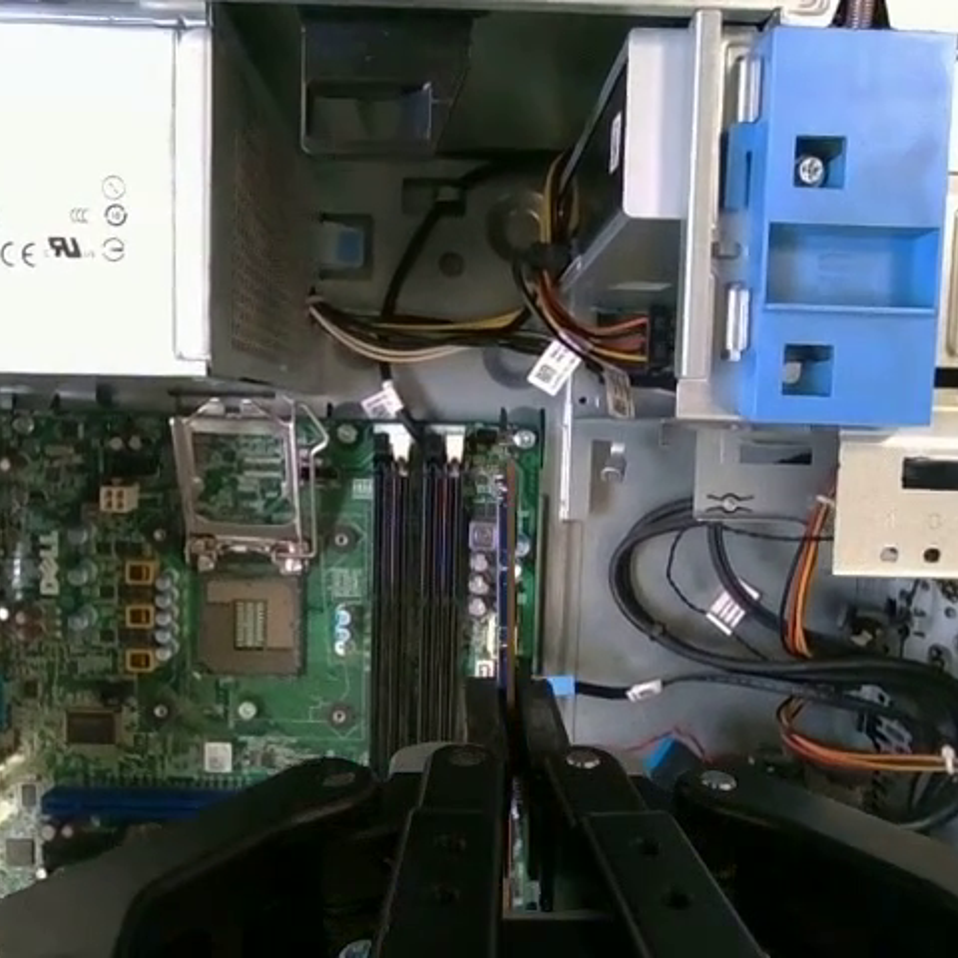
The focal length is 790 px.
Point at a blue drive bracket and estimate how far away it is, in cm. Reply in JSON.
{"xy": [841, 222], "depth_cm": 16.5}
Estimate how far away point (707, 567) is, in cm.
34.2
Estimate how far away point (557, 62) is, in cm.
20.5
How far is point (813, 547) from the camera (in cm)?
27.8
